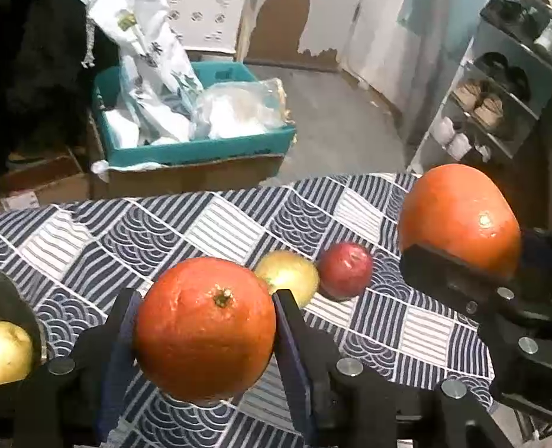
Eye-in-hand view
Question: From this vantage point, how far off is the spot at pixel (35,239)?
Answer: 33.2 cm

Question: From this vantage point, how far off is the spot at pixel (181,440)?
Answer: 26.6 cm

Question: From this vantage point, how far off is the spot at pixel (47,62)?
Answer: 50.1 cm

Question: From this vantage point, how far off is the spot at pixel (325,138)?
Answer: 142.2 cm

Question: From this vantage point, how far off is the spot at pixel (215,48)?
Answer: 77.8 cm

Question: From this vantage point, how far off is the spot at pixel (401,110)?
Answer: 175.6 cm

